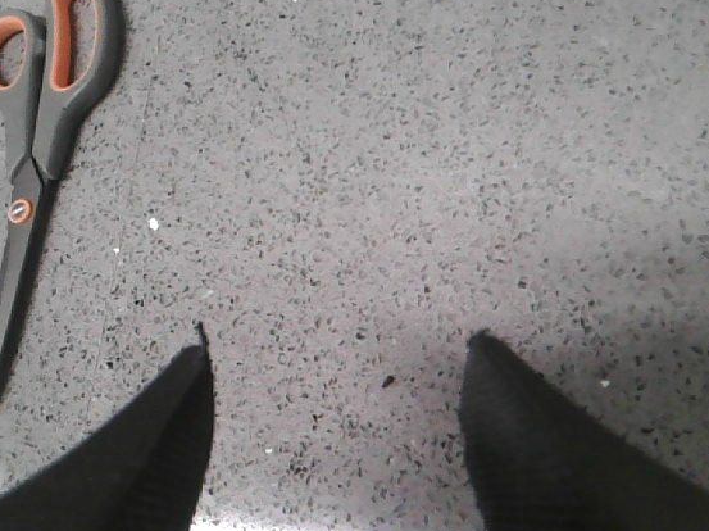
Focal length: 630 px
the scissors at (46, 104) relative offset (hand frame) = Left 12.9 cm, up 1.9 cm, forward 18.2 cm.
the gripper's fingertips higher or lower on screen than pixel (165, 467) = Higher.
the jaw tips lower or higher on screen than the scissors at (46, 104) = Lower.
